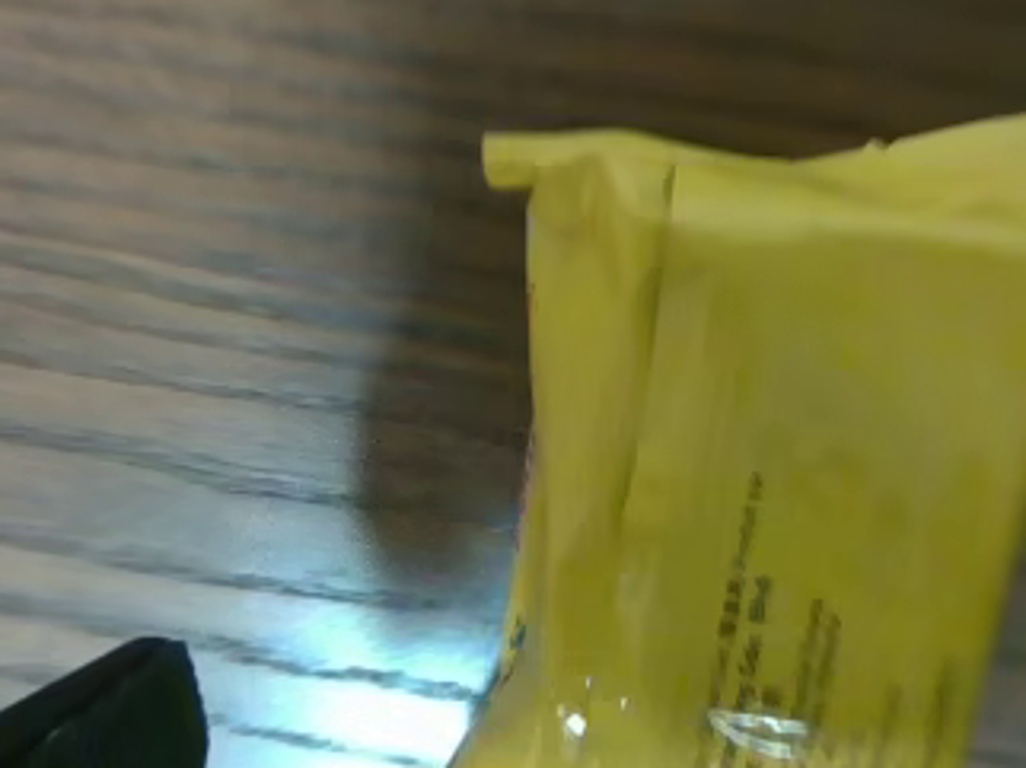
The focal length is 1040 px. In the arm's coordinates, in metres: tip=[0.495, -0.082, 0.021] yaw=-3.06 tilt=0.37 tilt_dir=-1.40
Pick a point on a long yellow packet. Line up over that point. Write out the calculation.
Long yellow packet: at (804, 368)
Going straight down, the gripper lands at: (634, 698)
Offset right in the picture ≈ 0.015 m
Offset up in the picture ≈ 0.032 m
Picture right, in the arm's axes = (cos(yaw), sin(yaw)) = (cos(-3.06), sin(-3.06)) = (-0.997, -0.082)
Picture up, in the arm's axes = (-sin(yaw), cos(yaw)) = (0.082, -0.997)
Move = offset right × picture right + offset up × picture up = 0.015 × (-0.997, -0.082) + 0.032 × (0.082, -0.997) = (-0.012, -0.033) m
New position = tip + move = (0.495, -0.082) + (-0.012, -0.033) = (0.483, -0.115) m
Length of the move = √((-0.012)² + (-0.033)²) = 0.035 m
Lined up to begin with (within 0.02 m)? 0.035 ≥ 0.02, so no
